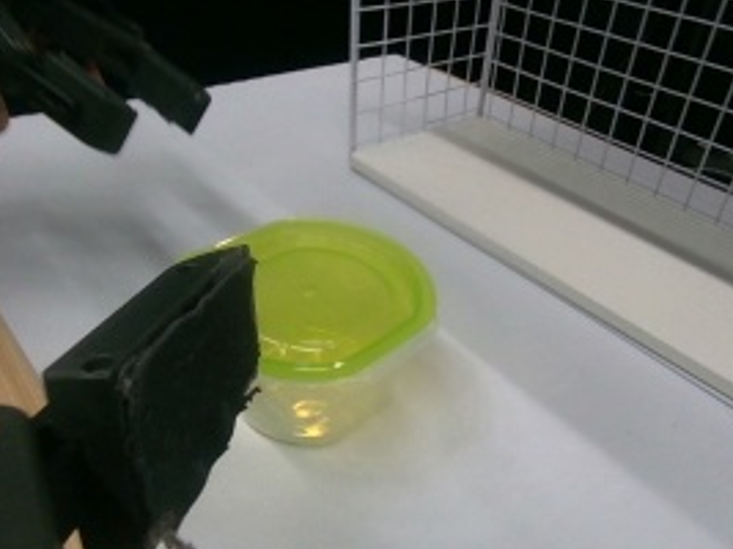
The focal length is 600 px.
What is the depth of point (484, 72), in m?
0.582
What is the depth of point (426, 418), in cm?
28.3
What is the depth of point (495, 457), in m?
0.269
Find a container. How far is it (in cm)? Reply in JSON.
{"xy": [344, 289], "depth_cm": 27.0}
